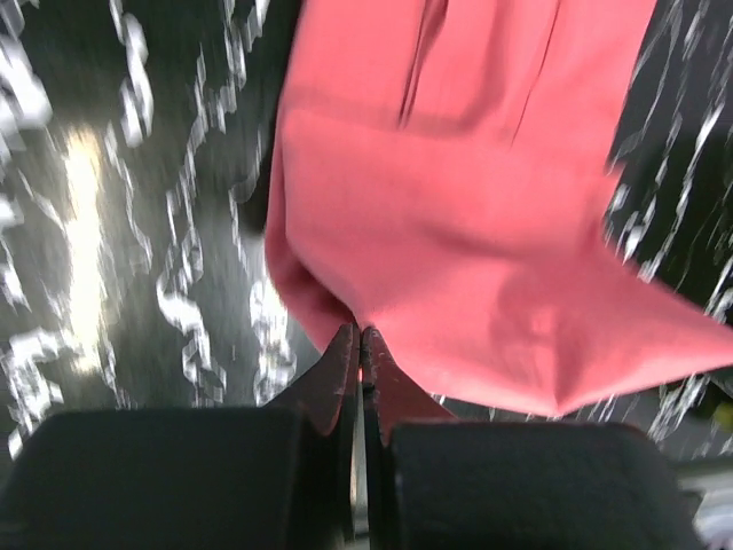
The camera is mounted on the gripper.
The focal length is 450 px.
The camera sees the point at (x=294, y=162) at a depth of 25 centimeters.
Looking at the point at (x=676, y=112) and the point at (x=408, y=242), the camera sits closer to the point at (x=408, y=242).
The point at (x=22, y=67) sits 21 centimeters from the camera.
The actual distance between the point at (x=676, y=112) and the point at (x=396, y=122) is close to 25 centimeters.
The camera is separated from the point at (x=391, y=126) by 27 centimeters.
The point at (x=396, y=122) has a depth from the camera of 27 centimeters.
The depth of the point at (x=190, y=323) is 28 centimeters.
